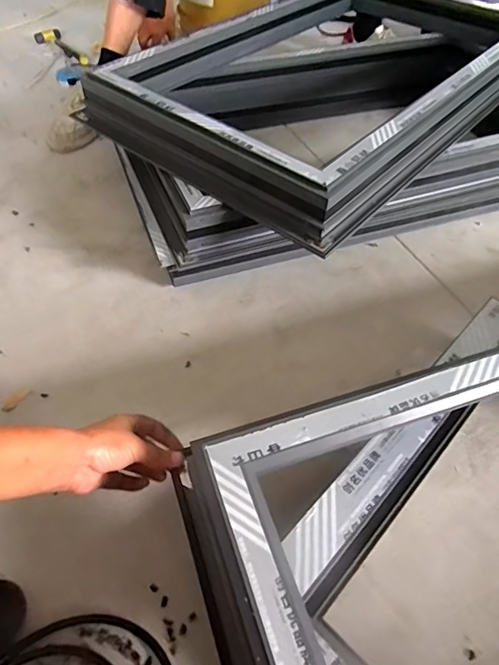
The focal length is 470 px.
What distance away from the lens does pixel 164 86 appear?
2.939ft

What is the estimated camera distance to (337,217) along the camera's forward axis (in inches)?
24.56

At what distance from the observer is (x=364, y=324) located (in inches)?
29.93

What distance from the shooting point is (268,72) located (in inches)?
41.12

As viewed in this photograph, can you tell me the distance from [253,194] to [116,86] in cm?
30.6

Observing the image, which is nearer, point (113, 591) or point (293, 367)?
point (113, 591)

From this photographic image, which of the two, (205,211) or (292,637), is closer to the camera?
(292,637)

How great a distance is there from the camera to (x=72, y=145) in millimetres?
1035

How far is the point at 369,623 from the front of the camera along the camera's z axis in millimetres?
507

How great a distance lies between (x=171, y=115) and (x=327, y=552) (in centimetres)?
61.7

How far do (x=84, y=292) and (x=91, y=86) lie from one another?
33.8 cm

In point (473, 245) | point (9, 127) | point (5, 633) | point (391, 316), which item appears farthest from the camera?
point (9, 127)

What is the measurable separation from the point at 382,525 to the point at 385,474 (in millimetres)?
73

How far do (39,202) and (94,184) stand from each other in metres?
0.117

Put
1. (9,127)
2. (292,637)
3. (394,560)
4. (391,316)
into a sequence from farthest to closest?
(9,127) → (391,316) → (394,560) → (292,637)

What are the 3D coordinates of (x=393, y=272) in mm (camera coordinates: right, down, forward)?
(255, -108, 834)

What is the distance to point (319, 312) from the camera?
77.0 centimetres

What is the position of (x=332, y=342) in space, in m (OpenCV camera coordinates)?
(0.129, 0.014, 0.734)

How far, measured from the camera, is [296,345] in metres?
0.728

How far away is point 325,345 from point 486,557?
33.2 cm

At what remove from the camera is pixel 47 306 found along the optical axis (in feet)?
2.489

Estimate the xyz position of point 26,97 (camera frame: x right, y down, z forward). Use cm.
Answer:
(-55.6, -58.7, 113.8)
